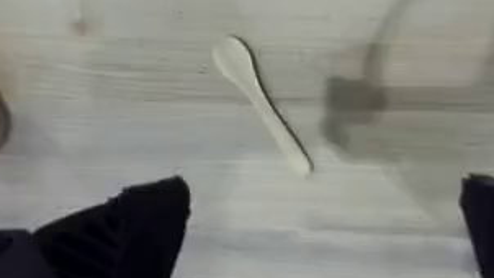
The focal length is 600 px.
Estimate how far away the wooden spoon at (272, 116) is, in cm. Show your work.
True size ≈ 11.0 cm
Edge pixels: (222, 41), (310, 173)
Apparent size = sqrt((310 - 222)^2 + (173 - 41)^2) = 159 px
Depth = focal length * true size / apparent size = 600 * 11.0 / 159 = 41.5 cm
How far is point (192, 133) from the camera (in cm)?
43.3
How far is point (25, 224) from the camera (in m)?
0.474
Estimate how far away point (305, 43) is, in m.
0.406
